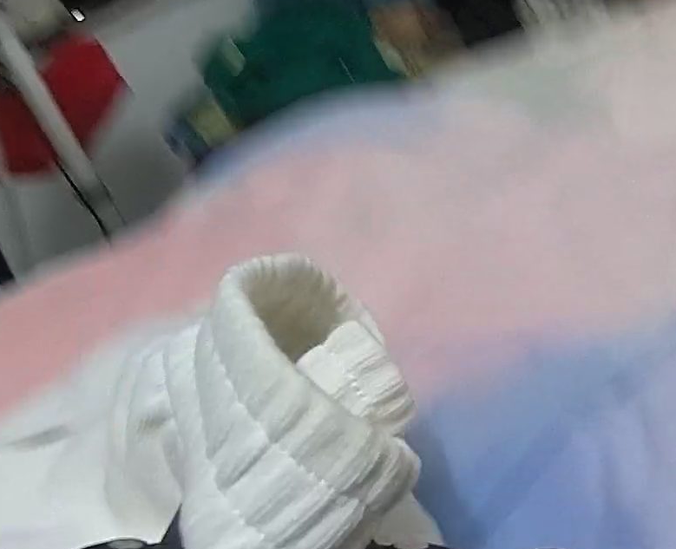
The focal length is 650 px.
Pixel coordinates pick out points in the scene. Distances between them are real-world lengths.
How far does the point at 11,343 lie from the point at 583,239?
16.54 inches

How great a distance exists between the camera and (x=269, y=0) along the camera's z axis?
1.53m

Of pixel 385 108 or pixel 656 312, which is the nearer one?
pixel 656 312

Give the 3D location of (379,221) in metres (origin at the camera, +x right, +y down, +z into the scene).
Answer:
(0.027, -0.035, 0.423)

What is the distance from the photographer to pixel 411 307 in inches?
13.65

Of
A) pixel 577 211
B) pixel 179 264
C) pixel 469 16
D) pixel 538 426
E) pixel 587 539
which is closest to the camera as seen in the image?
pixel 587 539

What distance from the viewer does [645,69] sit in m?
0.50

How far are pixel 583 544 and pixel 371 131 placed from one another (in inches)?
15.28

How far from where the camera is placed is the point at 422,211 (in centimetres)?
41.9

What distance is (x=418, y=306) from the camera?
13.60 inches

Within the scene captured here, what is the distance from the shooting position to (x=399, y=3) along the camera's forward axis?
1492 millimetres

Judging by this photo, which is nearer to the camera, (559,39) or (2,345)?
(2,345)

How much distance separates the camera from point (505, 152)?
0.45m

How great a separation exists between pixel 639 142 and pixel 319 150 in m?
0.25

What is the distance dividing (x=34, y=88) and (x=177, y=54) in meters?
0.64

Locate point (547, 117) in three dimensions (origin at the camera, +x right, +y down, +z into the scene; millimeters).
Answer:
(163, -125, 479)

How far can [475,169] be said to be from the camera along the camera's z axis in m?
0.44
